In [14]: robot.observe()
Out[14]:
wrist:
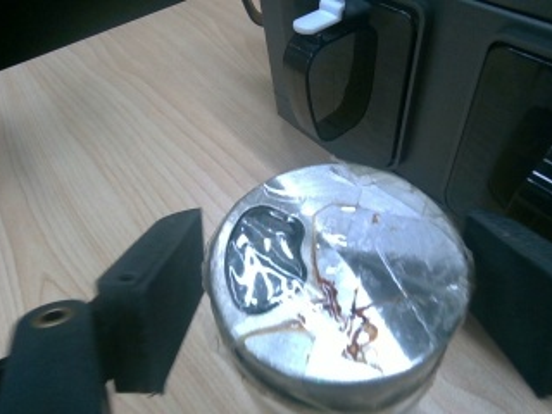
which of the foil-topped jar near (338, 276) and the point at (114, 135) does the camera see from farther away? The point at (114, 135).
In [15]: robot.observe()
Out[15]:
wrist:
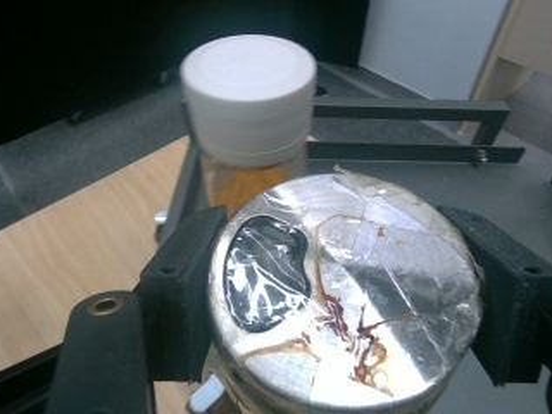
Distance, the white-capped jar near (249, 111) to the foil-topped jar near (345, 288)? 97 millimeters.
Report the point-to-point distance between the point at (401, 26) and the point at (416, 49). 115 millimeters.
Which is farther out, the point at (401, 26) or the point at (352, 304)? The point at (401, 26).
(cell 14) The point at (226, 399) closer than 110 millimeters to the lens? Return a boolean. False
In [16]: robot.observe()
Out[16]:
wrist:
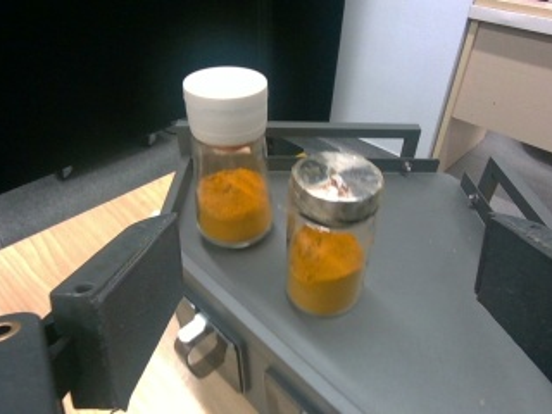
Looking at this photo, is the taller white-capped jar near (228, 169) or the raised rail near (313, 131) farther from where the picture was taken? The raised rail.
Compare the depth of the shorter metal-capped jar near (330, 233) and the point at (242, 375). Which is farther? The point at (242, 375).
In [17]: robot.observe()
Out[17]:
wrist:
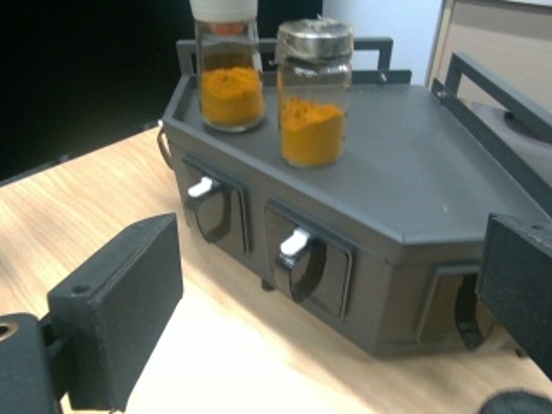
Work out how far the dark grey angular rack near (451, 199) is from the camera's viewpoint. 291 millimeters.
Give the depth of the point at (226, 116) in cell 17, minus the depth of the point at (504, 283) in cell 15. 288 millimeters.
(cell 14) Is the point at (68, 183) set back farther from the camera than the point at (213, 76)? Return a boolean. False
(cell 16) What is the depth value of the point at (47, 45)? 1251 millimeters.
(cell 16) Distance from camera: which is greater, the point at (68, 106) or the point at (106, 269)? The point at (68, 106).
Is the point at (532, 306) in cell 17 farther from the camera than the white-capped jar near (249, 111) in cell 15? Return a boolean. False
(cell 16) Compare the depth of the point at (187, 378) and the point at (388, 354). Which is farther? The point at (187, 378).
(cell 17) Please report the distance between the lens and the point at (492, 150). 338 millimeters.
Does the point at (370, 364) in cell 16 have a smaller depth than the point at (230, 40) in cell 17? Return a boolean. True
